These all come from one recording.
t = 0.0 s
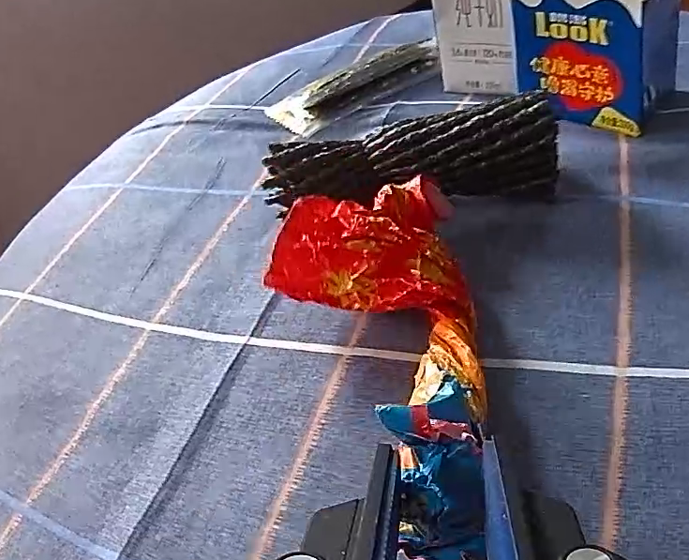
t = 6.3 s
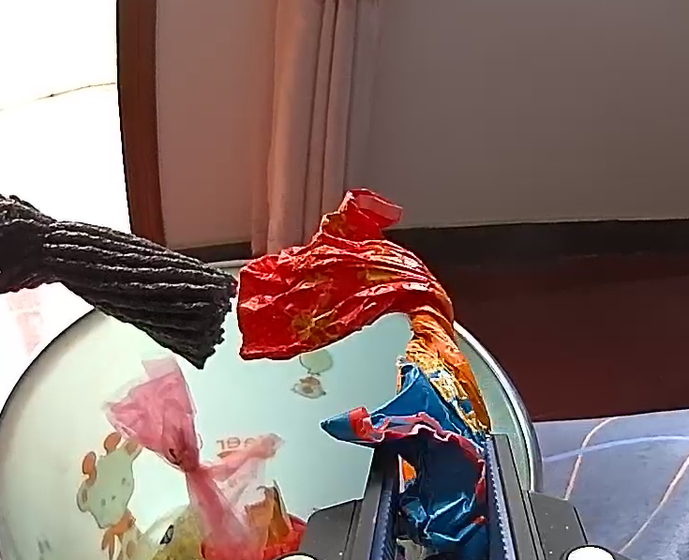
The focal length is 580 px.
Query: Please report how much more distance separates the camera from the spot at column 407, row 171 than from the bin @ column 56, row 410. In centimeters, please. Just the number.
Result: 97.7
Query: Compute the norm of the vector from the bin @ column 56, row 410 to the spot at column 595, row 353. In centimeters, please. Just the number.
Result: 117.2
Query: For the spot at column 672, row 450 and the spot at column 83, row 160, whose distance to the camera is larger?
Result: spot at column 83, row 160
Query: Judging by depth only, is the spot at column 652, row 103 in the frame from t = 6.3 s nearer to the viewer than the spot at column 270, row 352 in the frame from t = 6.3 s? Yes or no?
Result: no
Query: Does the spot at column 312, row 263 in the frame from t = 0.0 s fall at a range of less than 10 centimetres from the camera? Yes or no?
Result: no
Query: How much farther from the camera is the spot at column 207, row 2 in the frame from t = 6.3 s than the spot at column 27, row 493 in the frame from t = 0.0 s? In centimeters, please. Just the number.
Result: 70.5
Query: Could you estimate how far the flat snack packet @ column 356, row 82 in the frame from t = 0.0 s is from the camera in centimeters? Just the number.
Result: 33.0
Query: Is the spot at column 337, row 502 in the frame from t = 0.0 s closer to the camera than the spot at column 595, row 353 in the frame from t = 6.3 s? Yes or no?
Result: yes
